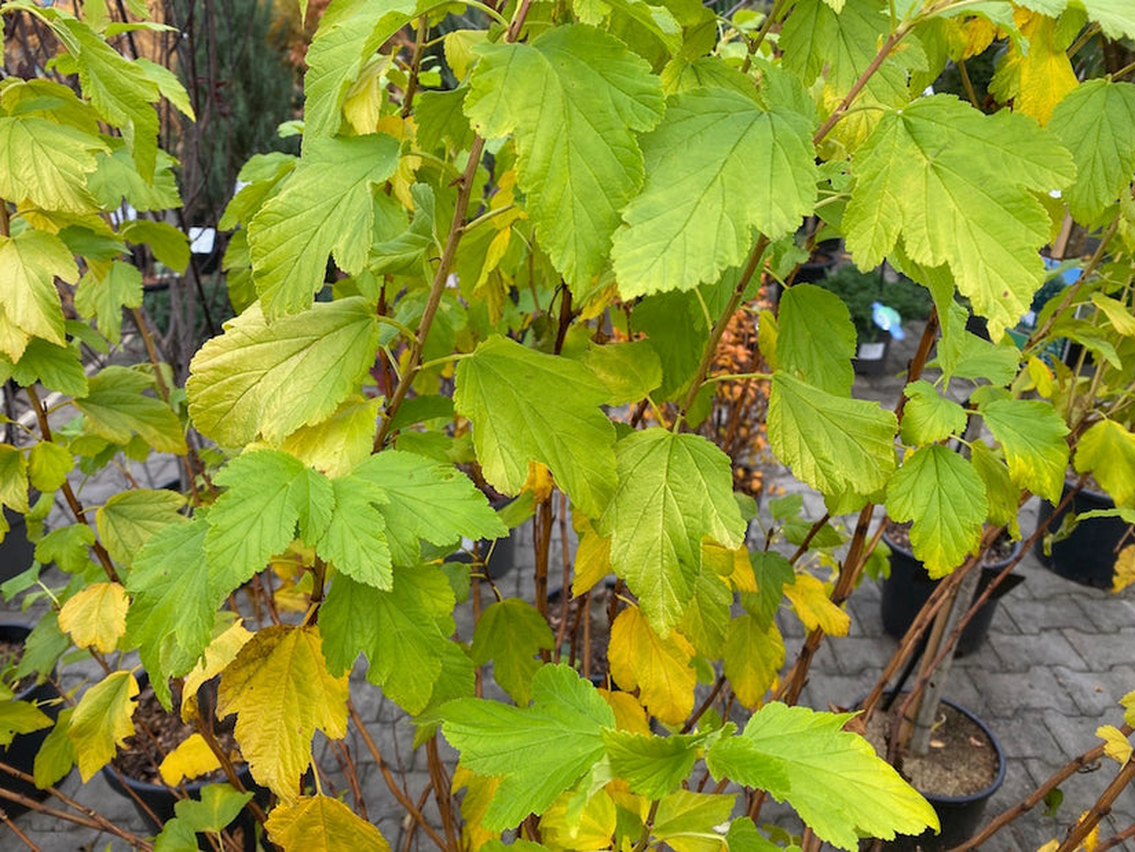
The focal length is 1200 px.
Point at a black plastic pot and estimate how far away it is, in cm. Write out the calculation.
Position in the image: (921, 589)
Opposite edges: (883, 591), (1022, 581)
Span in pixels = sqrt((1022 - 883)^2 + (591 - 581)^2) = 139 px
Real span: about 25.4 cm
Depth = focal length * real span / span in pixels = 1200 * 25.4 / 139 = 219.3 cm
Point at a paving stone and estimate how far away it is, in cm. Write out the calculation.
Position in the image: (1035, 651)
Opposite edges: (988, 646), (1083, 657)
Span in pixels = sqrt((1083 - 988)^2 + (657 - 646)^2) = 96 px
Real span: about 17.8 cm
Depth = focal length * real span / span in pixels = 1200 * 17.8 / 96 = 222.5 cm
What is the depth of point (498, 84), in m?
0.830
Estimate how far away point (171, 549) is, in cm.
93.3
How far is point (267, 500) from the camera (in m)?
0.868
